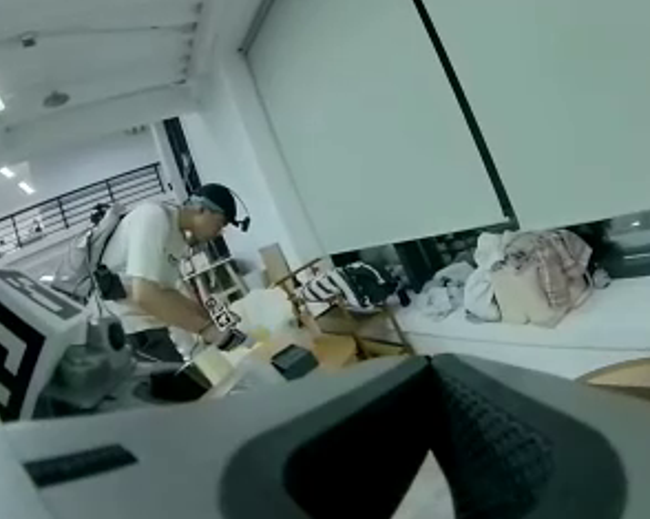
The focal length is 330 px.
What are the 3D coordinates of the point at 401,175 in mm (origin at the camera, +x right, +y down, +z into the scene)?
(378, -427, 1643)

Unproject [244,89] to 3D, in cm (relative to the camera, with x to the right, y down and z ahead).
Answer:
(-73.6, -137.2, 264.0)

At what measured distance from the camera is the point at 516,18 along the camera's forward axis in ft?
2.593

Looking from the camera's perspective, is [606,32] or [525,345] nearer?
[606,32]

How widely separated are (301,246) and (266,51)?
1.549 m

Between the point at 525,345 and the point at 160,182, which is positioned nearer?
the point at 525,345

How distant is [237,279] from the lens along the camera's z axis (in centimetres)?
387.7

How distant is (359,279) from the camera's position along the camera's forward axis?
1.816 meters

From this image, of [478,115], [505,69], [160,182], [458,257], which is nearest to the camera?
[505,69]

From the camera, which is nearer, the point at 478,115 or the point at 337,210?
the point at 478,115

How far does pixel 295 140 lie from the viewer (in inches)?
96.19

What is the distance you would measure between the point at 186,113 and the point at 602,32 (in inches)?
151.18

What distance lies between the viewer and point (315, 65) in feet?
6.066

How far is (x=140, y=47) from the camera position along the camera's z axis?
2.463 metres

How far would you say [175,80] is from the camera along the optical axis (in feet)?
10.623

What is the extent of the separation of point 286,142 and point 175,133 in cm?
487.7

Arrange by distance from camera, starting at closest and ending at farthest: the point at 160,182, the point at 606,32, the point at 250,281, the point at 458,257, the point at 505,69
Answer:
the point at 606,32
the point at 505,69
the point at 458,257
the point at 250,281
the point at 160,182

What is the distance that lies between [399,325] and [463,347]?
0.454 m

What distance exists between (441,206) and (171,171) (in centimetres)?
699.1

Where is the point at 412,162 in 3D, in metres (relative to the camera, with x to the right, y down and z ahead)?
(0.410, -0.469, 1.532)

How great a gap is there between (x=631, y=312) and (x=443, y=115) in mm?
1060

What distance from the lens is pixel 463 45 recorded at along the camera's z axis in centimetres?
100.9

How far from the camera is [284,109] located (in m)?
2.396
